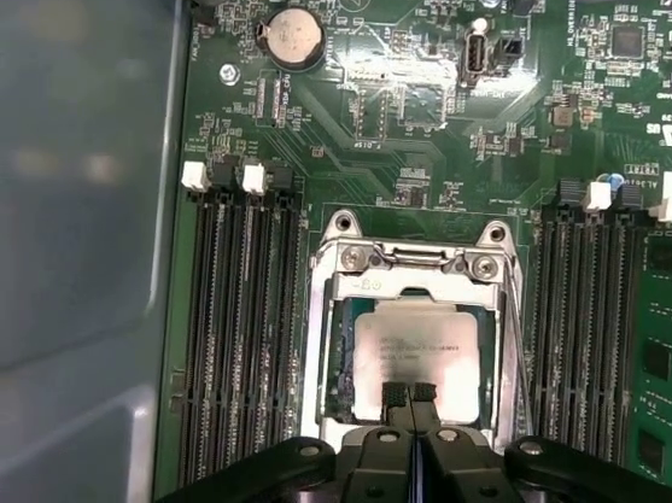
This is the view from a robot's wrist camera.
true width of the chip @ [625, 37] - 1.2 centimetres
